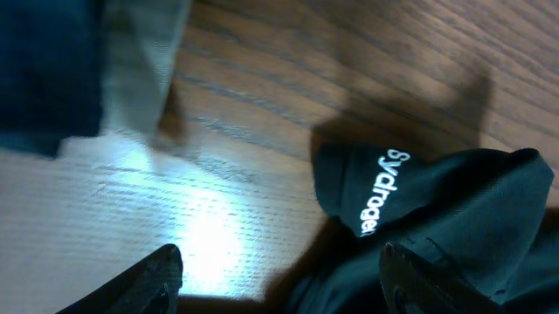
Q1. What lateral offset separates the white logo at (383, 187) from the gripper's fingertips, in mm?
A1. 47 mm right.

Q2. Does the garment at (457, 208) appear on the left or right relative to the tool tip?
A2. Right.

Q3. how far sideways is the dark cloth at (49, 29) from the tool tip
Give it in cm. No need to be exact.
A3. 8 cm left.

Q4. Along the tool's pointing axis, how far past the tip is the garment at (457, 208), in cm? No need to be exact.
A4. 3 cm.

